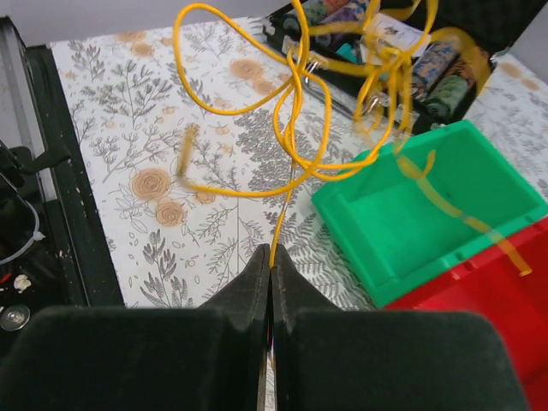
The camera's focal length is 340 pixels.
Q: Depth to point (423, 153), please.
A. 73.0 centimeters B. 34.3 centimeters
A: B
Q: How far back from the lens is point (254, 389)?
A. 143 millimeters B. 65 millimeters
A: B
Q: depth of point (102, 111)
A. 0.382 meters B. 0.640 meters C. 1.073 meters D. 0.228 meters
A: A
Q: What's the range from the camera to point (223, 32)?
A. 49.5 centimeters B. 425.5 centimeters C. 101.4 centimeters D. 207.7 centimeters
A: A
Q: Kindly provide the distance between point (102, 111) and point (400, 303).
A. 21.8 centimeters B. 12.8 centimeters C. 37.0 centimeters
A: C
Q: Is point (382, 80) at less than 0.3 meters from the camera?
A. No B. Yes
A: A
